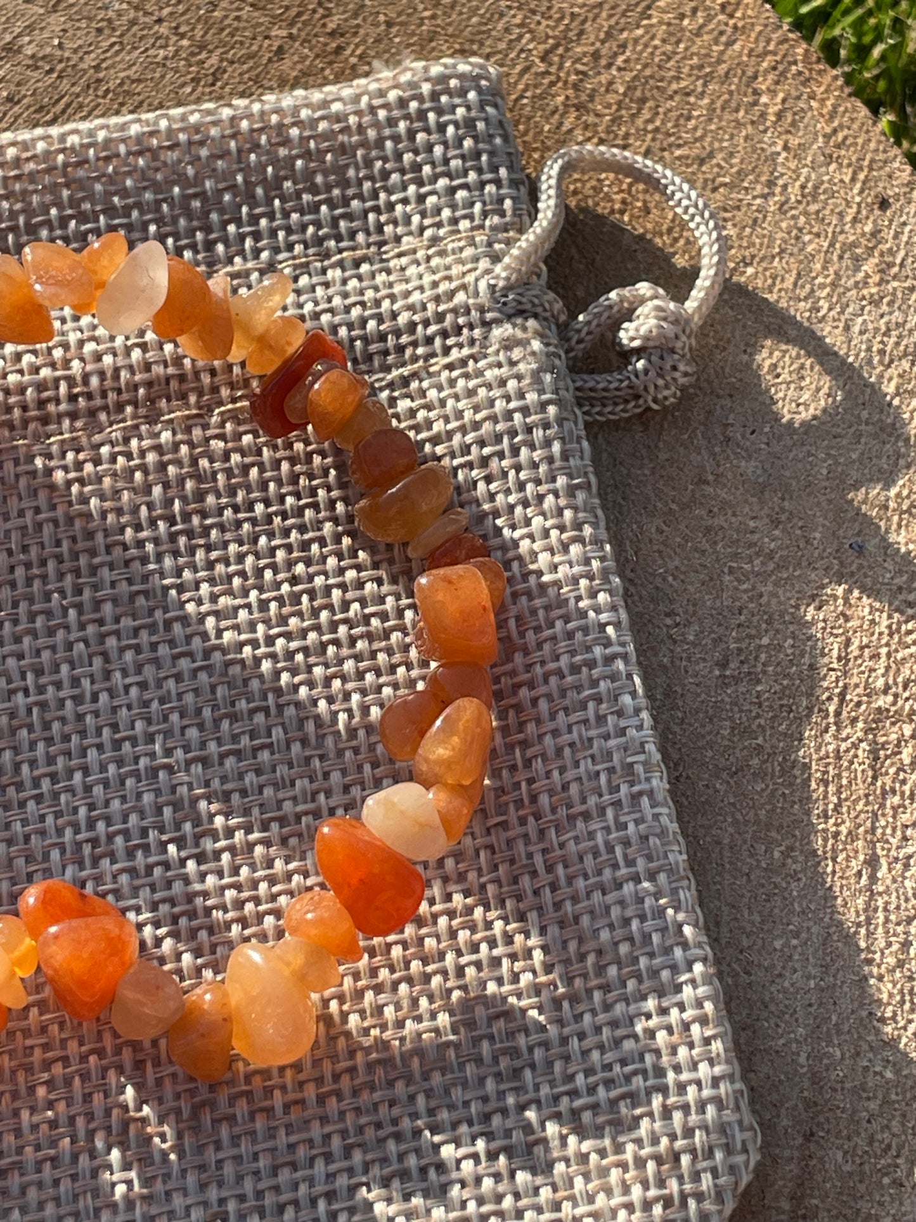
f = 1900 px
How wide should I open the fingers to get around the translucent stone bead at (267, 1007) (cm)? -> 0.7 cm
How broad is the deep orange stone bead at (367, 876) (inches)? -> 0.3 in
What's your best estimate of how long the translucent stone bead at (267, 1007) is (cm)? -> 1.1 cm
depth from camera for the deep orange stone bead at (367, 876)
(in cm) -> 17.0 cm
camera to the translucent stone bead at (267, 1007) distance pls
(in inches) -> 6.6 in
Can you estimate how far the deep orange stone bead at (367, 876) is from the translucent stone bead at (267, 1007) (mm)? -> 14 mm
